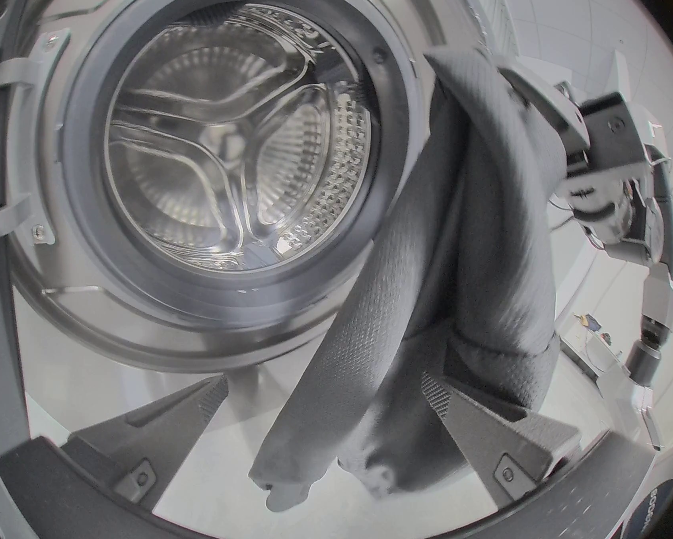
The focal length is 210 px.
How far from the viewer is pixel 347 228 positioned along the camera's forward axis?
0.305 metres

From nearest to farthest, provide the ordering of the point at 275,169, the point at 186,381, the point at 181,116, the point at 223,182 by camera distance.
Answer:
1. the point at 186,381
2. the point at 181,116
3. the point at 223,182
4. the point at 275,169

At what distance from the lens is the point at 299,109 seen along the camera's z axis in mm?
372

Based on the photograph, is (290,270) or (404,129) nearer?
(404,129)

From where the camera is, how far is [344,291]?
0.957 feet

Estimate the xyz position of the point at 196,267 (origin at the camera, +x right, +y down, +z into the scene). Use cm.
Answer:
(-15.9, -0.2, 20.4)

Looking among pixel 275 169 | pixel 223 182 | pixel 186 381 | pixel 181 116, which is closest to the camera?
pixel 186 381

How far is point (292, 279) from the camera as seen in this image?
27.6 cm

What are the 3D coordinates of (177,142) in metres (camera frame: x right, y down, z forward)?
(-0.272, -0.225, 0.262)

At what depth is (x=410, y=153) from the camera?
0.724 feet

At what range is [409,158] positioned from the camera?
226mm

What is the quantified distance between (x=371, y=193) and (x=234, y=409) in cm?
40.6

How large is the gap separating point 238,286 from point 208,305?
72 mm

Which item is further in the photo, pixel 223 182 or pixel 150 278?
pixel 223 182

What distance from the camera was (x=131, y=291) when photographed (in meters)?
0.108

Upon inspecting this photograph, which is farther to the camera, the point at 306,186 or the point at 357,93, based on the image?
the point at 306,186

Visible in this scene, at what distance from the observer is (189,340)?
0.165 m

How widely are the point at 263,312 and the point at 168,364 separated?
11.7cm

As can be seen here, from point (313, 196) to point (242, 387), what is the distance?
43.7cm

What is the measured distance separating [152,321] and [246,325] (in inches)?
3.71

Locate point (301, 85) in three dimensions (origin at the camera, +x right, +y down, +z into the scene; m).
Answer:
(-0.066, -0.384, 0.336)

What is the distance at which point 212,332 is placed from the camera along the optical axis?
0.584 ft

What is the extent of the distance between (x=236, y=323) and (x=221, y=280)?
6.4 centimetres
